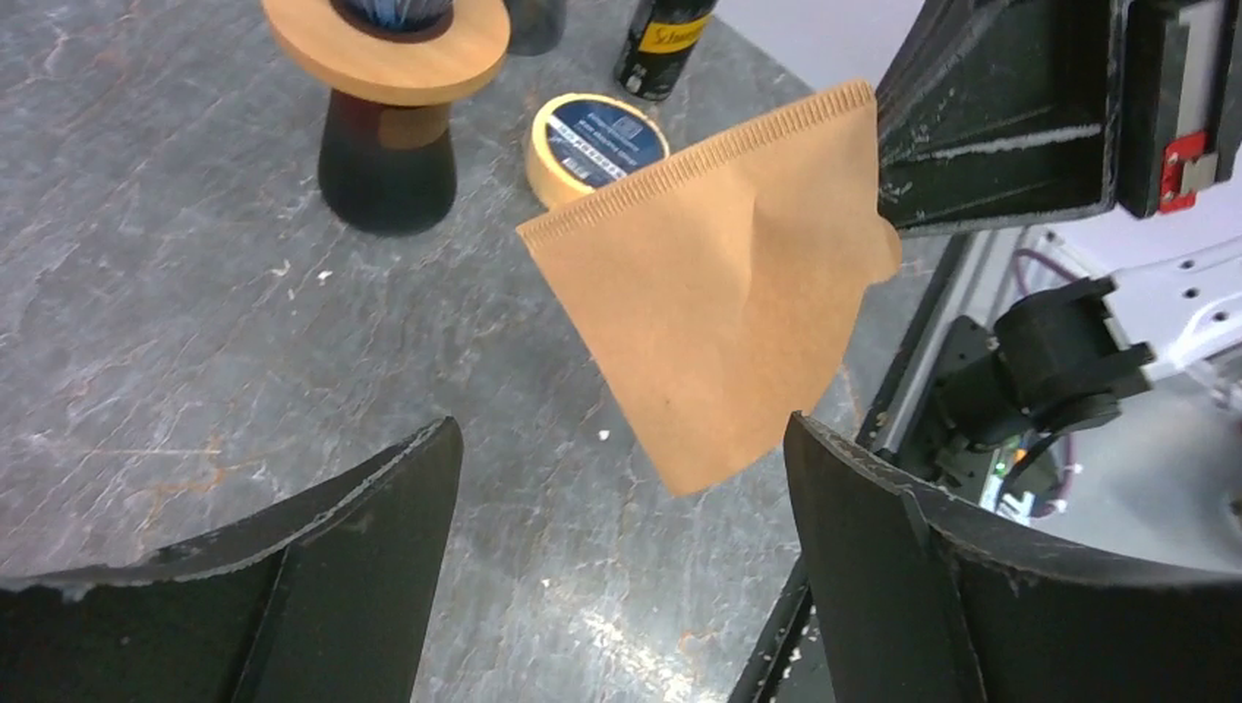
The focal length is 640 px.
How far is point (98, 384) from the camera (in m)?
0.330
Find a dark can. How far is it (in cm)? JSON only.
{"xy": [649, 51], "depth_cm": 51.7}
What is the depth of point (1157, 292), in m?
0.366
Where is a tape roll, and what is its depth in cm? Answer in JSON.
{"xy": [596, 139], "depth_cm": 47.1}
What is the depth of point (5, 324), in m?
0.329
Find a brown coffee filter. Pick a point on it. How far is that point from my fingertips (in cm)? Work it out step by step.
Where the fingertips would meet: at (623, 432), depth ≈ 14.9 cm
Brown coffee filter: at (709, 264), depth ≈ 20.1 cm
Ahead = object depth - fingertip depth = 20.1 - 14.9 = 5.2 cm
Right of the fingertips ≈ 2.7 cm
Down from the fingertips ≈ -4.7 cm
Straight-line distance = √(ahead² + right² + down²) = √(5.2² + 2.7² + (-4.7)²) = 7.5 cm
